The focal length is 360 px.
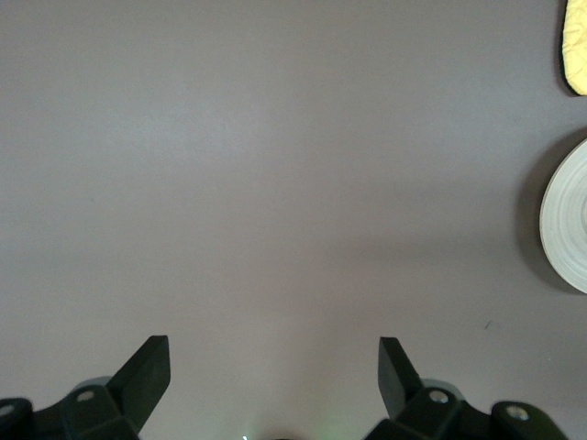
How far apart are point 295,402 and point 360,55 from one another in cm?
64.0

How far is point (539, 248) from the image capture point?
62.3 centimetres

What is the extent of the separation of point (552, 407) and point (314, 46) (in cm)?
79.7

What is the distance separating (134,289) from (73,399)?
0.601 metres

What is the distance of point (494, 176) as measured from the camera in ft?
1.970

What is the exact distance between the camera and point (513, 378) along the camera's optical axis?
67.0 centimetres

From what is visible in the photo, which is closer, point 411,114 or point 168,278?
point 411,114

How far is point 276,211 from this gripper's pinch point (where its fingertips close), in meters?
0.462

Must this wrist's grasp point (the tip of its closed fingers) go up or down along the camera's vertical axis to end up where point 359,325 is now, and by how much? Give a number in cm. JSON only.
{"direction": "down", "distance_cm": 12.6}

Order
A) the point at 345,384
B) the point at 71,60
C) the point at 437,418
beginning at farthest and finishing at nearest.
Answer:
the point at 345,384
the point at 71,60
the point at 437,418

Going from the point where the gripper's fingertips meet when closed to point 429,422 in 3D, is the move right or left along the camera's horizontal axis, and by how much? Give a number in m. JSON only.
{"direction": "right", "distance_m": 0.046}

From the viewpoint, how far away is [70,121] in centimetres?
59.7

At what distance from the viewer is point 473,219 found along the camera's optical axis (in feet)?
2.017

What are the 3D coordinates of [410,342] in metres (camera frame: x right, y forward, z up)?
(0.213, 0.660, -0.221)

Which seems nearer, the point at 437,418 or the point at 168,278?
the point at 437,418

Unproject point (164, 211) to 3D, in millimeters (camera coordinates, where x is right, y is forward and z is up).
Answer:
(-231, 623, 22)

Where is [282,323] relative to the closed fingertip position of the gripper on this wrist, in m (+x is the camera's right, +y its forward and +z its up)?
(-0.015, 0.494, -0.121)

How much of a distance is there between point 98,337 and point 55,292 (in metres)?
0.115

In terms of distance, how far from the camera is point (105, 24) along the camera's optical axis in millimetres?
567

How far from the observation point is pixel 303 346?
667 millimetres

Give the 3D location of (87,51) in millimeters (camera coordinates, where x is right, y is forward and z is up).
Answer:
(-341, 576, 282)

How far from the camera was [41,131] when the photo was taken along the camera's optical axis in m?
0.602

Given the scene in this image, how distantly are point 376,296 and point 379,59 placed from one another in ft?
1.326

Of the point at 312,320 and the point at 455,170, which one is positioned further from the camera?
the point at 312,320

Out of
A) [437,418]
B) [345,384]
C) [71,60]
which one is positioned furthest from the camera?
[345,384]

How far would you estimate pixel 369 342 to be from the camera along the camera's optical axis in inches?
26.07

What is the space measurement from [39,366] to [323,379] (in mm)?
552
